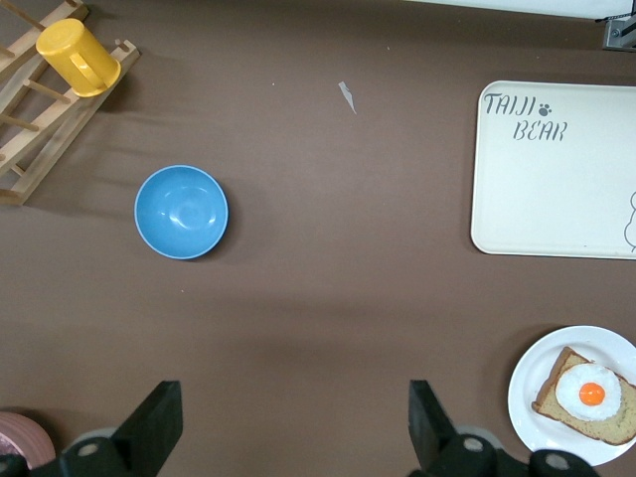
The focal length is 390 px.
- Teleop here, how wide is the bowl @ x=180, y=204 so I can set the jaws? (Unit: mm) Just the number.
= 131
- Determine the distance from the plate @ x=603, y=347 to the bread @ x=617, y=429. (Unit: mm) Just the number.
= 114
